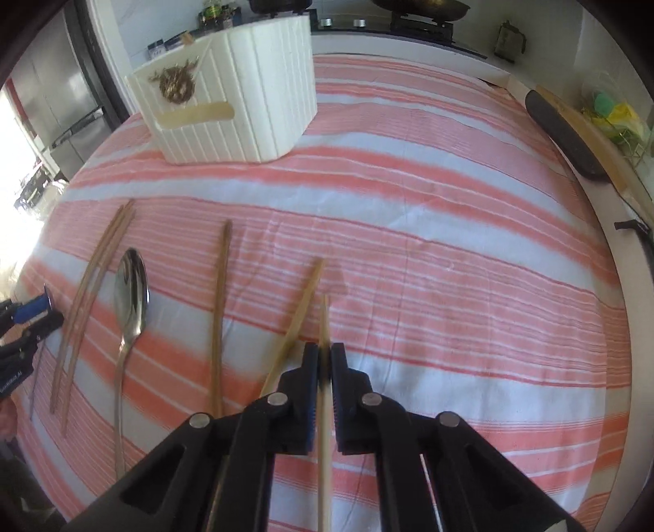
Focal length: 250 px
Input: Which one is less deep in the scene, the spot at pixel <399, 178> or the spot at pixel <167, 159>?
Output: spot at pixel <399, 178>
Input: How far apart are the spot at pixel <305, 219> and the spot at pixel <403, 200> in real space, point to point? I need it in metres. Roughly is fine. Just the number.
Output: 0.07
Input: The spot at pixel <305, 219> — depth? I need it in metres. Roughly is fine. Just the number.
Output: 0.17
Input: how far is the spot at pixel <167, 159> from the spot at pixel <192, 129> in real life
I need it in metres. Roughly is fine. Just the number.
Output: 0.07
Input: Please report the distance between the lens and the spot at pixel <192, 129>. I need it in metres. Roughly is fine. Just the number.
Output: 0.17
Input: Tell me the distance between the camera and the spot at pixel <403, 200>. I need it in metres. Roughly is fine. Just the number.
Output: 0.17
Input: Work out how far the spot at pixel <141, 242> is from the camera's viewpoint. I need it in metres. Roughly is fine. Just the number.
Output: 0.17
